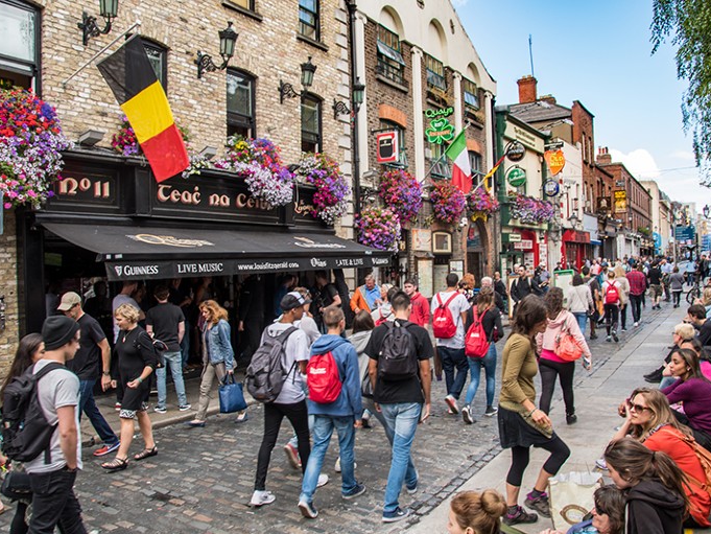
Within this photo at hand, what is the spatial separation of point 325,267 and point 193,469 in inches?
247

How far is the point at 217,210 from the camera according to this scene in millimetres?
11486

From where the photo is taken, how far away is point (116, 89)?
8.46 metres

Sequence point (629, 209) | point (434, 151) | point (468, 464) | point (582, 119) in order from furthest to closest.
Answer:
1. point (629, 209)
2. point (582, 119)
3. point (434, 151)
4. point (468, 464)

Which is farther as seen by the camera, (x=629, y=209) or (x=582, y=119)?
(x=629, y=209)

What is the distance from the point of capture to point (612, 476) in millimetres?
3270

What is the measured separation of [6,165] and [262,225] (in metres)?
5.49

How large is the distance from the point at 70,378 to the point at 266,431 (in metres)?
1.94

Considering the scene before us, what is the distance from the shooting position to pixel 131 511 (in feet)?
17.0

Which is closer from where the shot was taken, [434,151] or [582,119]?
[434,151]

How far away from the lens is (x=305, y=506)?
4.84 metres

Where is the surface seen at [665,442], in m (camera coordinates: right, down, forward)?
(2.12, 1.20, 4.03)

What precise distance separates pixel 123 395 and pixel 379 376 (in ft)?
9.83

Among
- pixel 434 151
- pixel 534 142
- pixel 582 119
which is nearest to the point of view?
pixel 434 151

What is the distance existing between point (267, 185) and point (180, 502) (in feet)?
23.9

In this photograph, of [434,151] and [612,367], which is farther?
[434,151]

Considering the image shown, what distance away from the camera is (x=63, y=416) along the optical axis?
3.70 metres

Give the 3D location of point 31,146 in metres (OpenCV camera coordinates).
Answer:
(-4.35, -1.61, 7.94)

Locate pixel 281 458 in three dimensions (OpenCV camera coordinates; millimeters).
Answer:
(-821, 2117, 6542)

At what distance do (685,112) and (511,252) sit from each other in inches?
554

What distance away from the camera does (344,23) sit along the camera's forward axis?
15.5 meters

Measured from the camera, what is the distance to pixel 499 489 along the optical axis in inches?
213

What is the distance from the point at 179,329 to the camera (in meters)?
8.43
